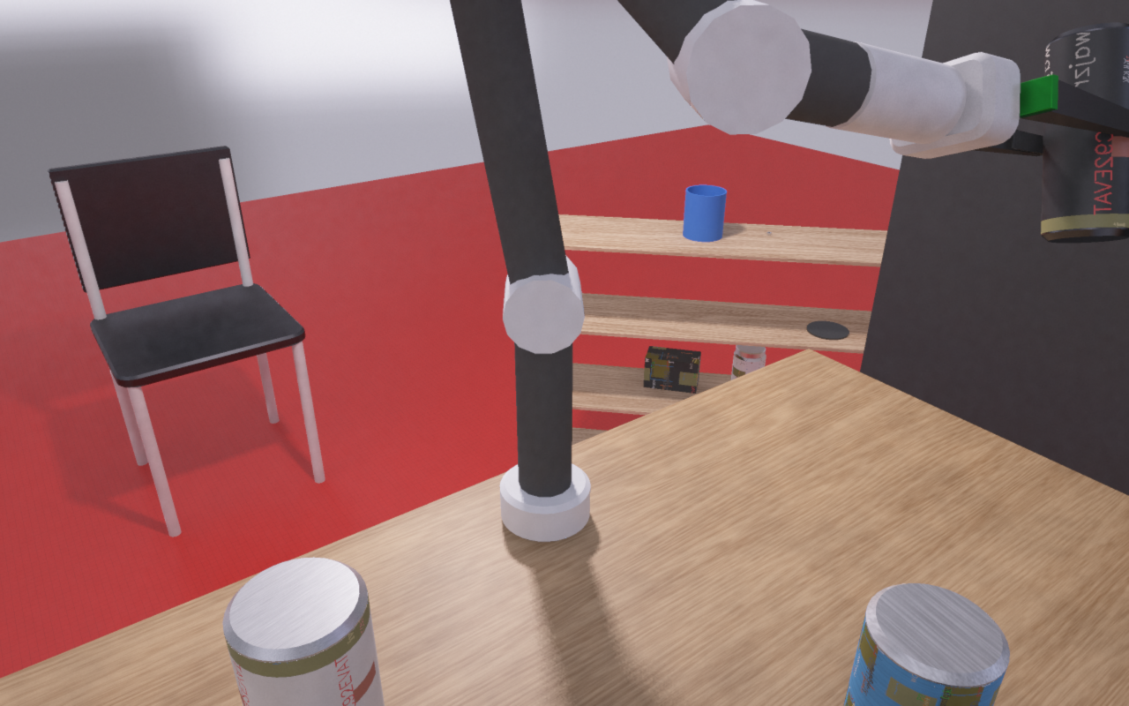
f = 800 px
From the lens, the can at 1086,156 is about 50.9 cm away.
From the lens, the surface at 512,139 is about 49.7 cm away.
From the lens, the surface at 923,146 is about 46.2 cm away.
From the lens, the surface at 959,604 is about 40.7 cm away.
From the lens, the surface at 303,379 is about 206.8 cm away.
